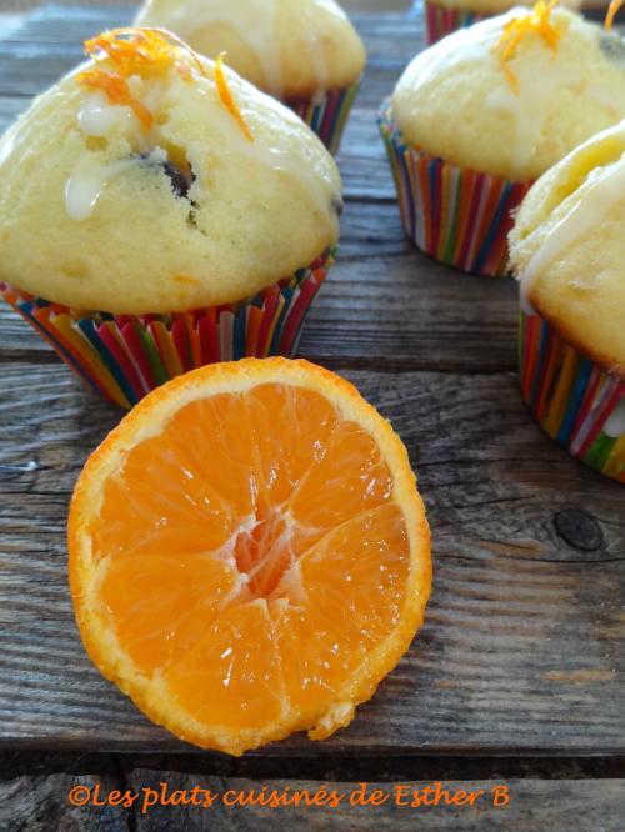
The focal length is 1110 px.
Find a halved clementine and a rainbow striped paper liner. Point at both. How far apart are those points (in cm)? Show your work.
Halved clementine: pixel (249, 554), depth ~ 18.7 cm
Rainbow striped paper liner: pixel (451, 206), depth ~ 26.6 cm
Difference across the image ~ 8.5 cm
Depth difference = 26.6 - 18.7 = 7.9 cm
Distance = sqrt(difference across the image**2 + depth difference**2) = sqrt(8.5**2 + 7.9**2) = 11.6 cm
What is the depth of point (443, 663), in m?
0.196
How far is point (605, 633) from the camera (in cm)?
20.1
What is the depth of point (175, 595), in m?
0.179
